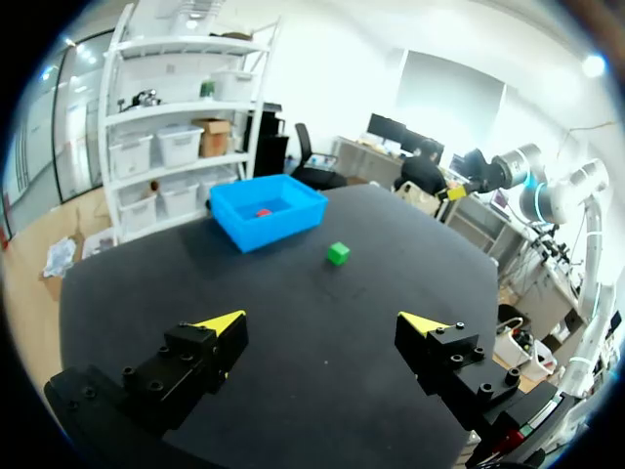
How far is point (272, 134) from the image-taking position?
5.503 feet

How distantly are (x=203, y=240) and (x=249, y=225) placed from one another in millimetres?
119

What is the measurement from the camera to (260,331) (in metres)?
0.253

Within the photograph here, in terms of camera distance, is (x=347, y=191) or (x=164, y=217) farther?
(x=164, y=217)

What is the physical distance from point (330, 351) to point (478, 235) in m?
3.074

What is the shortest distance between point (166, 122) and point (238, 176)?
2.799 ft

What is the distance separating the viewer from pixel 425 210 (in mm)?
1755

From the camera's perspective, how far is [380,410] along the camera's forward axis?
0.624ft

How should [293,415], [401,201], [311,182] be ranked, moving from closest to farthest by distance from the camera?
1. [293,415]
2. [401,201]
3. [311,182]

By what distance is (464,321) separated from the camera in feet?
1.141

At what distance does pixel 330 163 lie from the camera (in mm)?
2275

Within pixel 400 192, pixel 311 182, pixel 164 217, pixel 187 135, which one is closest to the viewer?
pixel 187 135

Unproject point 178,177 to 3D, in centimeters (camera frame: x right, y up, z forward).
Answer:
(-111.2, 48.0, 126.8)

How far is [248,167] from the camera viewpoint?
4.914 ft

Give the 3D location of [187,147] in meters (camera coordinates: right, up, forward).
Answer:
(-0.843, 0.578, 0.998)

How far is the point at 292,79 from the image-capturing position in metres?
1.758

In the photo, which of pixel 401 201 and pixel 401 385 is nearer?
pixel 401 385

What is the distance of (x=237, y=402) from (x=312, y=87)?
2693mm

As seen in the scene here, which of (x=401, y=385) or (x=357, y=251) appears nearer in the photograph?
(x=401, y=385)

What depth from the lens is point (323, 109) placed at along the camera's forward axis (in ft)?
7.515

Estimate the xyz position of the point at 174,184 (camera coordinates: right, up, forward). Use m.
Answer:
(-1.080, 0.403, 1.194)

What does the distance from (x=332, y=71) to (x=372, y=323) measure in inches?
112.29
